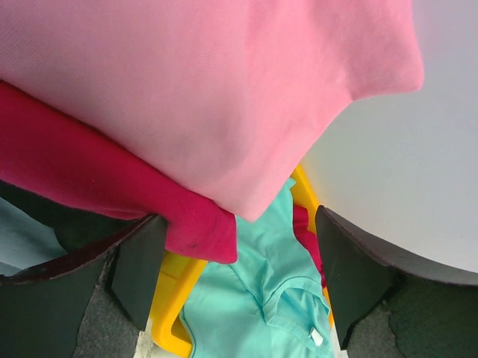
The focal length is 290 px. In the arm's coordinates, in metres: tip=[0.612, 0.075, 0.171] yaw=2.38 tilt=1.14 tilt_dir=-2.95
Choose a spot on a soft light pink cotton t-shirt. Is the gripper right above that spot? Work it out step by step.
Soft light pink cotton t-shirt: at (219, 91)
Where the gripper would land: (194, 210)
Error right in the image ≈ -0.002 m
Error up in the image ≈ 0.064 m
Image right, in the arm's axes = (cos(yaw), sin(yaw)) = (cos(2.38), sin(2.38)) = (-0.724, 0.690)
Image up, in the arm's axes = (-sin(yaw), cos(yaw)) = (-0.690, -0.724)
Move = error right × image right + error up × image up = -0.002 × (-0.724, 0.690) + 0.064 × (-0.690, -0.724) = (-0.043, -0.048) m
New position = tip + move = (0.612, 0.075) + (-0.043, -0.048) = (0.569, 0.027) m
Distance to move = √((-0.043)² + (-0.048)²) = 0.064 m
Lined up (within 0.02 m)? 0.064 ≥ 0.02, so no
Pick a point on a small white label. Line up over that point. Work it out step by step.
Small white label: at (316, 335)
Where the gripper would land: (194, 210)
Error right in the image ≈ 0.226 m
Error up in the image ≈ -0.191 m
Image right, in the arm's axes = (cos(yaw), sin(yaw)) = (cos(2.38), sin(2.38)) = (-0.724, 0.690)
Image up, in the arm's axes = (-sin(yaw), cos(yaw)) = (-0.690, -0.724)
Move = error right × image right + error up × image up = 0.226 × (-0.724, 0.690) + (-0.191) × (-0.690, -0.724) = (-0.032, 0.294) m
New position = tip + move = (0.612, 0.075) + (-0.032, 0.294) = (0.580, 0.369) m
Distance to move = √((-0.032)² + 0.294²) = 0.296 m
Lined up before the move (within 0.02 m)? 0.296 ≥ 0.02, so no
